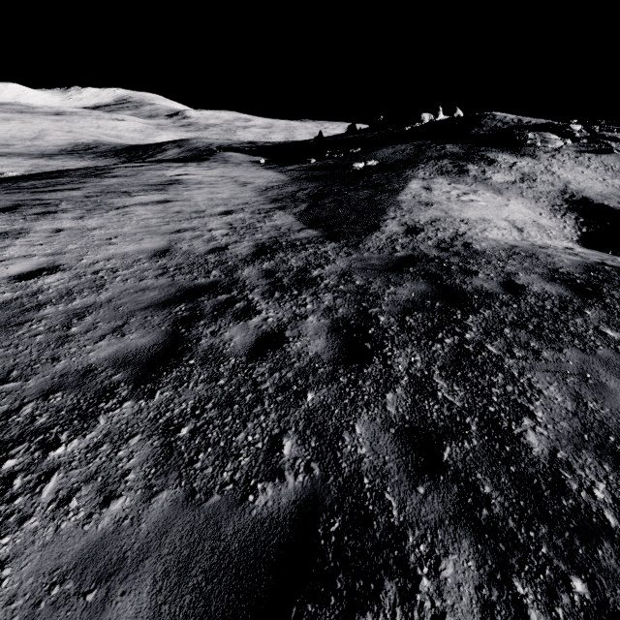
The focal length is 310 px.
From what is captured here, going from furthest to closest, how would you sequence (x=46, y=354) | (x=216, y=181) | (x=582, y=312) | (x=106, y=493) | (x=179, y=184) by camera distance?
(x=216, y=181) > (x=179, y=184) > (x=582, y=312) > (x=46, y=354) > (x=106, y=493)

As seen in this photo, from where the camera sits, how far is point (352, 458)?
2.28m

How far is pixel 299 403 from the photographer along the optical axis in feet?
9.17

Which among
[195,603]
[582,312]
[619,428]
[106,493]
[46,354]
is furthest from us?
[582,312]

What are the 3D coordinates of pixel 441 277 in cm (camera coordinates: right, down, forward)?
(233, -58, 550)

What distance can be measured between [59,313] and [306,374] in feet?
12.1

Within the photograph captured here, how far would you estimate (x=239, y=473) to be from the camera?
2.20 meters

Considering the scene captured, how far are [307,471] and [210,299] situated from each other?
3213 mm

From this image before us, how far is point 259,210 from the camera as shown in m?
10.9

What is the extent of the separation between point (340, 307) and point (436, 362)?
1.62m

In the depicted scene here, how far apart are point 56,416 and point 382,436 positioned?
276cm

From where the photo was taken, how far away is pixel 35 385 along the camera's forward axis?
301 cm

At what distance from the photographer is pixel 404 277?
5520 mm

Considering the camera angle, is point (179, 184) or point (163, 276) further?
point (179, 184)

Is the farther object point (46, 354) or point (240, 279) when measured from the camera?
point (240, 279)

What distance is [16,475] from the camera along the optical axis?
7.17ft

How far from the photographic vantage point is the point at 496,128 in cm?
2869

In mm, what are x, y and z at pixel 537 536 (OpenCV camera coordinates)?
(1321, 1315, 1803)

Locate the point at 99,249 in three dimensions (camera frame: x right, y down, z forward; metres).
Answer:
(-4.55, -1.31, 6.70)

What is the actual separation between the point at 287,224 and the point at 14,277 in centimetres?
635

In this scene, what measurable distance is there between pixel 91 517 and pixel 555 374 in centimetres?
403

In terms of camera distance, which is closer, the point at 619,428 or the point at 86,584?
the point at 86,584

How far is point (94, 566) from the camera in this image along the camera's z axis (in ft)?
5.62
